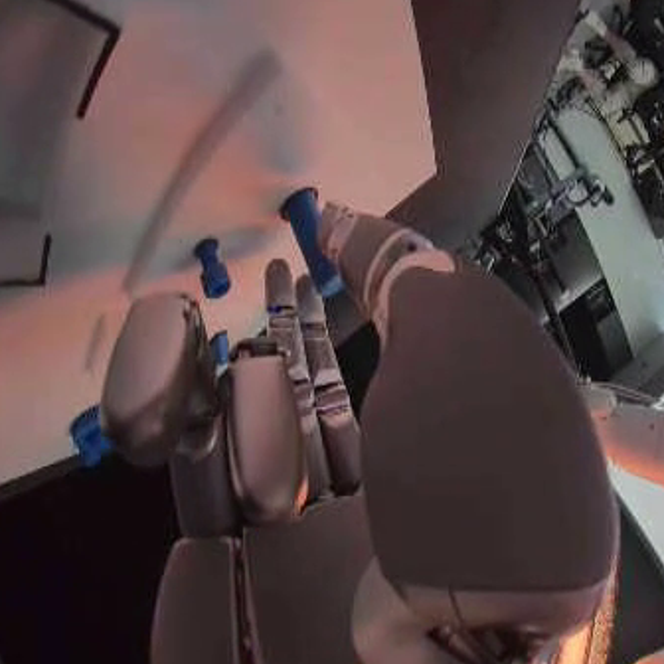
**By how much does the camera's distance to point (x=295, y=200) exceed its distance to point (x=218, y=129)? Use inches.**
1.9 in

**By how much does the camera's distance to point (x=222, y=331) exceed its distance to point (x=259, y=85)? Use inches.**
5.2 in

**By how much does the camera's distance to point (x=576, y=242) exceed its distance to point (x=329, y=184)? Use inches.**
33.5 in

**Given 70 in, is point (x=562, y=242) nearer the camera than that? Return a boolean.**
true

**What's the distance between point (x=259, y=85) and point (x=218, y=129)? Use inches.**
0.7 in

